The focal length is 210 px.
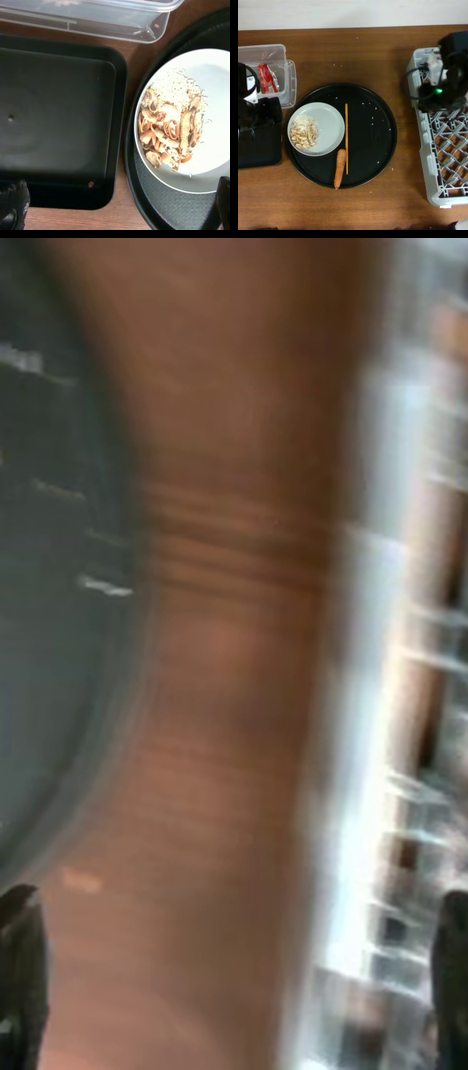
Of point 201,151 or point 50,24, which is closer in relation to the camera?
point 50,24

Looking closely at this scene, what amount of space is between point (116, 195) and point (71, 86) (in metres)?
0.16

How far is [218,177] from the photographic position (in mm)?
280

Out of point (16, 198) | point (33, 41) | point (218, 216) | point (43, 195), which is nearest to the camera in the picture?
point (16, 198)

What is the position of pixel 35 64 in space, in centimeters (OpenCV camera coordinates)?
(-9.5, -6.1, 25.5)

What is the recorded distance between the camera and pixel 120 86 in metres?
0.26

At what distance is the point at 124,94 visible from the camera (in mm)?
251

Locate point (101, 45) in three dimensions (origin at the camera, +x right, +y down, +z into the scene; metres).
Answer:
(-0.017, -0.086, 0.259)

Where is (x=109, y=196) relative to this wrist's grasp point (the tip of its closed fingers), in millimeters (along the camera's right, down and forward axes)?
(-10, 64, 154)

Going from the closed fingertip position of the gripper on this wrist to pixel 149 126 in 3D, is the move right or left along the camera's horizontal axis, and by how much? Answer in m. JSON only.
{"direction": "right", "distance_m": 0.040}

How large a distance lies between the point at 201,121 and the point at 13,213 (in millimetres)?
243

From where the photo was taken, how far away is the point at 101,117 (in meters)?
0.27

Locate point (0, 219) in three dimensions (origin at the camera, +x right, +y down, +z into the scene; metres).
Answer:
(-0.041, 0.038, 0.076)

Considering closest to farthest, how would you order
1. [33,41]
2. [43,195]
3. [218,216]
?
[33,41] → [43,195] → [218,216]

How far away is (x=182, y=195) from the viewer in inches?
11.36

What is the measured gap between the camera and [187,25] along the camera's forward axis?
260mm

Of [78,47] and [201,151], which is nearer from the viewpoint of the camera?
[78,47]

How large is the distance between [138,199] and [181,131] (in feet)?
0.35

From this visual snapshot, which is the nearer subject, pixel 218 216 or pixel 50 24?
pixel 50 24

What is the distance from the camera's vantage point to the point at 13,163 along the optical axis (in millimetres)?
270

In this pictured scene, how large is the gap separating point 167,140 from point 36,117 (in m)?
0.17

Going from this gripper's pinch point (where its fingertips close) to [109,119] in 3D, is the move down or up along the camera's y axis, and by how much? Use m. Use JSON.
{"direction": "up", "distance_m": 0.028}

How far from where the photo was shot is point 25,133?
266 millimetres

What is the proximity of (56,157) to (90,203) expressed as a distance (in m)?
0.07

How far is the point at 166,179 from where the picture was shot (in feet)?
0.88

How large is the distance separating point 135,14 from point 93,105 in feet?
0.40

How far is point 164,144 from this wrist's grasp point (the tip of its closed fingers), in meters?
0.18
